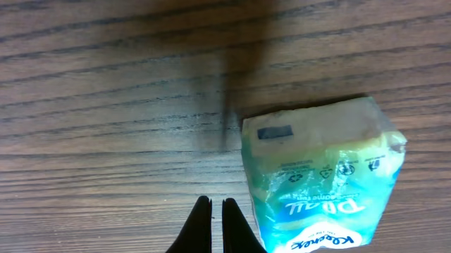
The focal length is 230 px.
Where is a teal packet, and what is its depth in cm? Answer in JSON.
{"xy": [323, 152], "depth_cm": 7.3}
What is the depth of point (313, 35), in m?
0.075
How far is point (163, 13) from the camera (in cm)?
7.0
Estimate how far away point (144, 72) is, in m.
0.081
